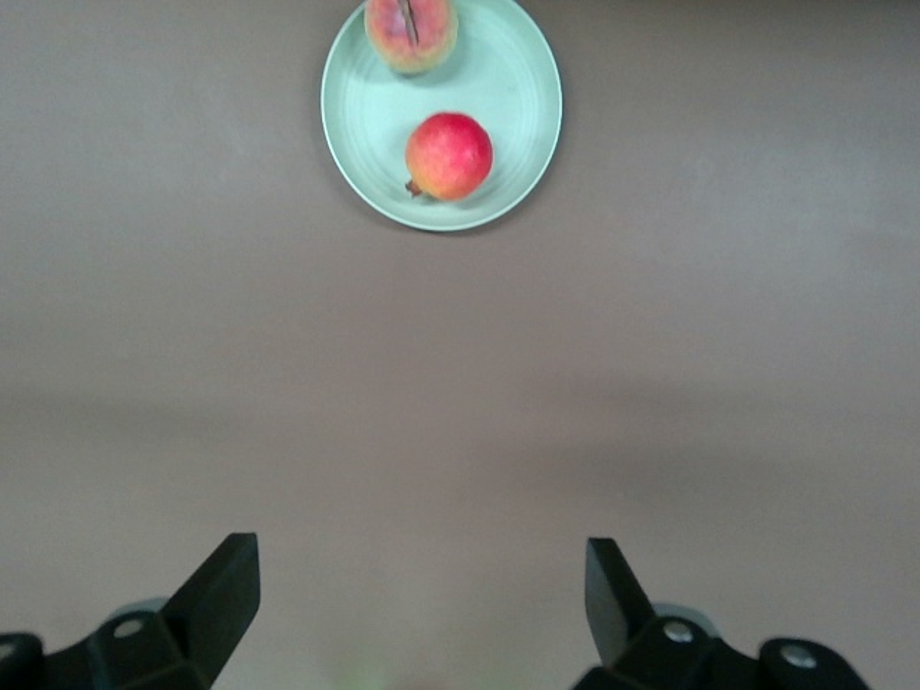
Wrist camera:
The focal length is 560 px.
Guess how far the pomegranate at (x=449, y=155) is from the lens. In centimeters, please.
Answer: 49.1 cm.
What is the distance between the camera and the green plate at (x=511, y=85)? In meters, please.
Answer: 0.544 m.
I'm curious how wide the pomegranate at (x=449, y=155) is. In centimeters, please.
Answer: 7.9 cm.
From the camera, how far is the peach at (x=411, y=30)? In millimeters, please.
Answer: 466 mm.
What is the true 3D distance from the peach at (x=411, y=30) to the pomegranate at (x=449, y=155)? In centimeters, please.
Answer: 10.6 cm.
